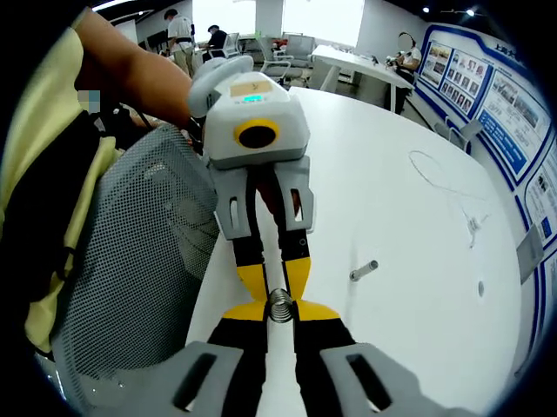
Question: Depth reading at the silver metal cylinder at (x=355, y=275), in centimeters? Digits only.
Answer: 22.7

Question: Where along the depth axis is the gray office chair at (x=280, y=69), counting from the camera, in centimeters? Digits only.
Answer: 175.7

